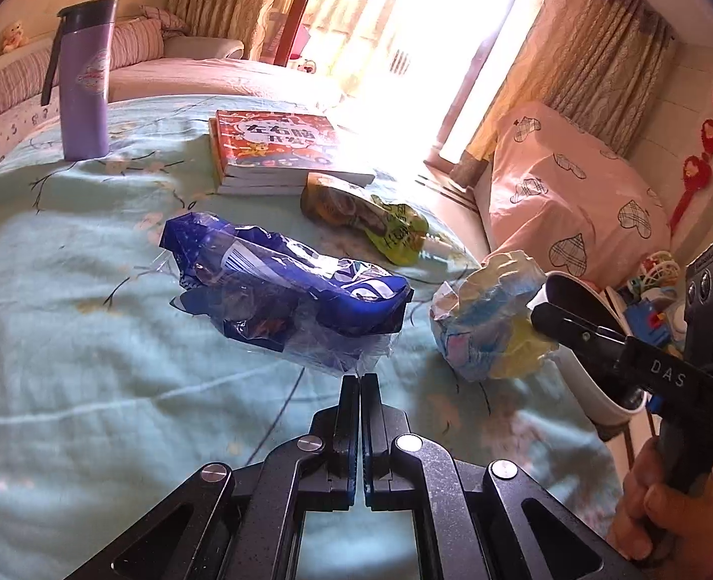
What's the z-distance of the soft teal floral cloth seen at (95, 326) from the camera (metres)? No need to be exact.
0.13

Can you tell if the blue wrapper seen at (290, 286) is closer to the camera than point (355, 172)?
Yes

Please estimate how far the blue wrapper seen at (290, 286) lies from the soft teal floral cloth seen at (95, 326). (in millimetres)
140

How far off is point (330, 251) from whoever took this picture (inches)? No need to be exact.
10

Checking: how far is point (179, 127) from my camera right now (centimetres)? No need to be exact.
33

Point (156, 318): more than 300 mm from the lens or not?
No

